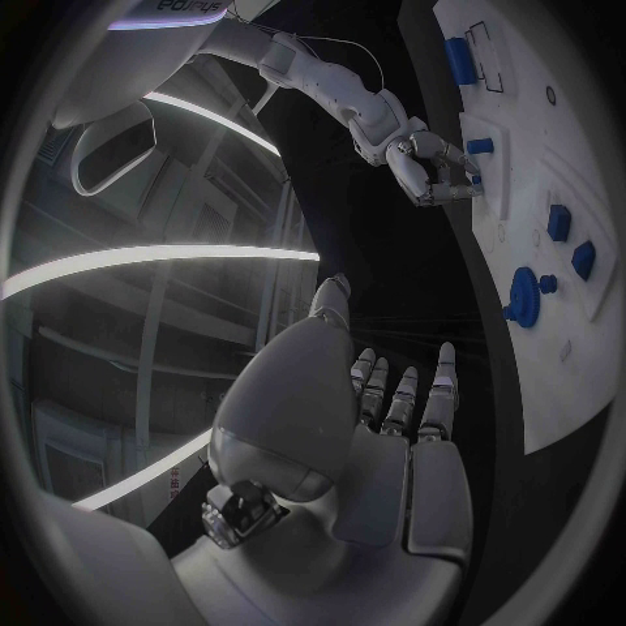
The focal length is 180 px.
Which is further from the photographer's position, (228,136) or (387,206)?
(228,136)

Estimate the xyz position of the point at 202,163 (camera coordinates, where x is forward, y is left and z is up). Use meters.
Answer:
(1.849, 1.592, 1.710)

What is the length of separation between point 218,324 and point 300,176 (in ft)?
5.461

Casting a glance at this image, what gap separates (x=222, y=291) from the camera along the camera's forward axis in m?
2.174

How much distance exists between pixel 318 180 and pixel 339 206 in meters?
0.258

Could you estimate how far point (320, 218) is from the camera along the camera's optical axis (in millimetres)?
1588

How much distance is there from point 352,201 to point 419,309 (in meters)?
0.849

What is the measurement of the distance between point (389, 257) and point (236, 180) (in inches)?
94.97

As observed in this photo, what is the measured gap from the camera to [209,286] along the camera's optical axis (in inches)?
80.85

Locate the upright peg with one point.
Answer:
(480, 146)

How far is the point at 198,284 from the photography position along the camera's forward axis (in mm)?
1951

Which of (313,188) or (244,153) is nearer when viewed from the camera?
(313,188)

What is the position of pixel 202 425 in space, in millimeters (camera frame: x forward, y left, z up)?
(2114, 1674, -1334)

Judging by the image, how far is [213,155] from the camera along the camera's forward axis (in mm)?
1938

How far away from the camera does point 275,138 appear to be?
4.120ft

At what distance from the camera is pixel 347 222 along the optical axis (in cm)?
145.4

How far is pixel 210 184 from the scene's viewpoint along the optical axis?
199.2 cm

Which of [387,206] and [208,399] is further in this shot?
[208,399]
